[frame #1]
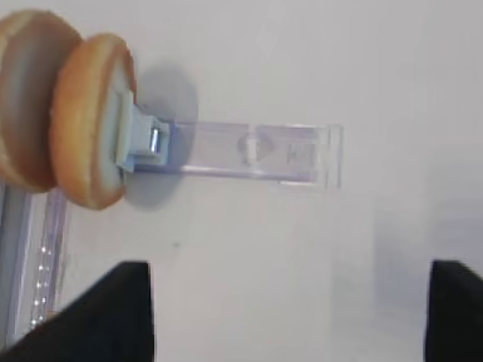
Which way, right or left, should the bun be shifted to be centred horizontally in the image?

right

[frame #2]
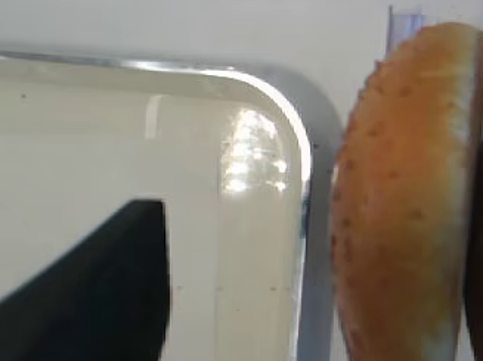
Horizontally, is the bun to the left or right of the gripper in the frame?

right

